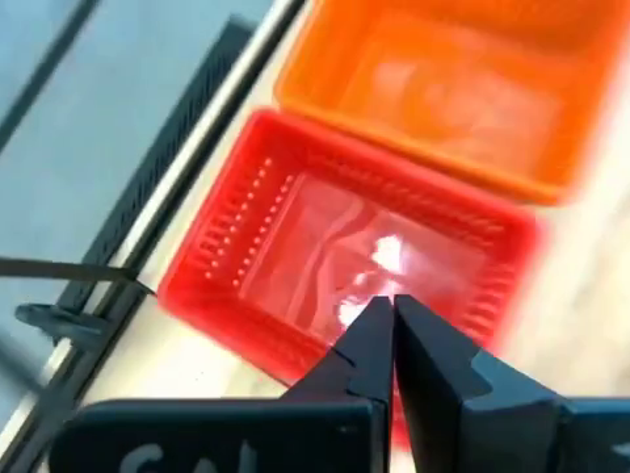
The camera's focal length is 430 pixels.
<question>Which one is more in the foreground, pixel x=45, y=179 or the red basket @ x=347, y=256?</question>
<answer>the red basket @ x=347, y=256</answer>
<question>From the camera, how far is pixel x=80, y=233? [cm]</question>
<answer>146.2 cm</answer>
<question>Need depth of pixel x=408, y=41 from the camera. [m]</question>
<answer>0.270 m</answer>
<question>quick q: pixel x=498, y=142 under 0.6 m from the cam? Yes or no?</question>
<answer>yes</answer>
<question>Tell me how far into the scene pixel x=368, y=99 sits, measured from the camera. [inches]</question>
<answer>10.5 in</answer>
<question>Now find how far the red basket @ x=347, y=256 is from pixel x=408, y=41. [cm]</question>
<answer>14.4 cm</answer>
